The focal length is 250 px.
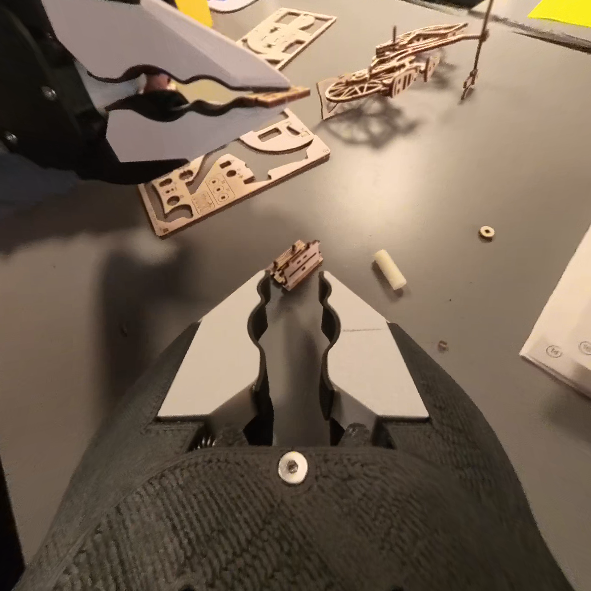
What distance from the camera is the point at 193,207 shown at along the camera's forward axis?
21.0 centimetres

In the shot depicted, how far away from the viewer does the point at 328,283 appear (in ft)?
0.391

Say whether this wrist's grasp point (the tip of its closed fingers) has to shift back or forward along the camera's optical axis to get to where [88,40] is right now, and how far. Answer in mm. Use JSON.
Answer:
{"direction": "back", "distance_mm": 46}

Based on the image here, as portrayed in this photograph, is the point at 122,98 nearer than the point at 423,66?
Yes

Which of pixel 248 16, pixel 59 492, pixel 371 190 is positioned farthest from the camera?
pixel 248 16

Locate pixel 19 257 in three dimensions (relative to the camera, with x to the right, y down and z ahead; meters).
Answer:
(-0.234, -0.032, 0.210)

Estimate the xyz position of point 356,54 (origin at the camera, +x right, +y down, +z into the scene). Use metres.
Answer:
(0.071, -0.278, 0.287)

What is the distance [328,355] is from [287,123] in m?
0.251

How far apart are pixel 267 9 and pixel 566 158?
432mm

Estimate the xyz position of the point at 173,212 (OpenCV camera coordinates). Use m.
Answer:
(-0.106, -0.072, 0.215)

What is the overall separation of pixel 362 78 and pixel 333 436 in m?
0.289

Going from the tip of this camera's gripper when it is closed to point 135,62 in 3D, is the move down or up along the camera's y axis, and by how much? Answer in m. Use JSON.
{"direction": "up", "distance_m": 0.091}

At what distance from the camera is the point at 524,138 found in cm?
20.8

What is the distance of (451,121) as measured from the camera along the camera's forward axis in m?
0.226

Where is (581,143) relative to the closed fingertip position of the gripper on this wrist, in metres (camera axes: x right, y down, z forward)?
(0.231, -0.109, 0.046)

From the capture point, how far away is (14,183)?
9.86 inches

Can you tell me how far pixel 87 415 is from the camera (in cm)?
15.2

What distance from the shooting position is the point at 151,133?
133 mm

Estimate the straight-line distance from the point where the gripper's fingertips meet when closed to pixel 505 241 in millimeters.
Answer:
148

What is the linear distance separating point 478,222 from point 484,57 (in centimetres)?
22.2

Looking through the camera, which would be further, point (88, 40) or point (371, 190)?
point (371, 190)

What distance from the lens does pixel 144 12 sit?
10.0 centimetres

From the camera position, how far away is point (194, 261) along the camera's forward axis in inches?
7.52

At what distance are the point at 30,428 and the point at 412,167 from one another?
32.6cm

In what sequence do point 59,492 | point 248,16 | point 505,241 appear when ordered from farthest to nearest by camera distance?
1. point 248,16
2. point 505,241
3. point 59,492

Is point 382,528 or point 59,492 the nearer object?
point 382,528

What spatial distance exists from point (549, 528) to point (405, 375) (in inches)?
4.74
